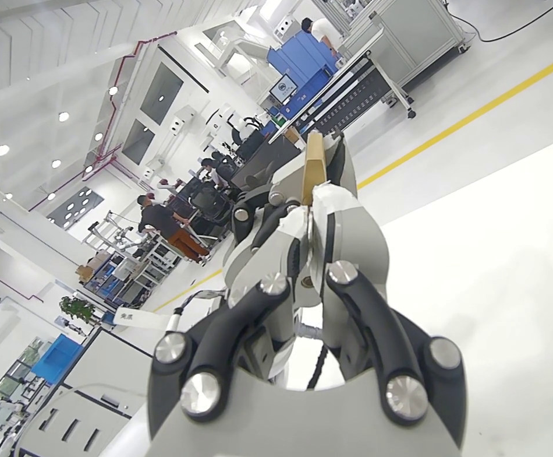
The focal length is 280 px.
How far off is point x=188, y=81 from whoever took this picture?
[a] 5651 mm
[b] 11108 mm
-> [a]
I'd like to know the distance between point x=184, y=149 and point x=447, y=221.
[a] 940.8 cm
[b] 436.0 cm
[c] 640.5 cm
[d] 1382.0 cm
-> [c]
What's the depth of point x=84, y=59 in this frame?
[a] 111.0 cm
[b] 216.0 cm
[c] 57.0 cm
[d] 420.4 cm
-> [d]
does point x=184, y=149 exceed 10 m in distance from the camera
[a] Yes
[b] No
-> [b]
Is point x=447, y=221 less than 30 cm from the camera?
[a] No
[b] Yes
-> [a]
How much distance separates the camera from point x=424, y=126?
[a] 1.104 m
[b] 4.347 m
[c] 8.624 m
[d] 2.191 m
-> [d]
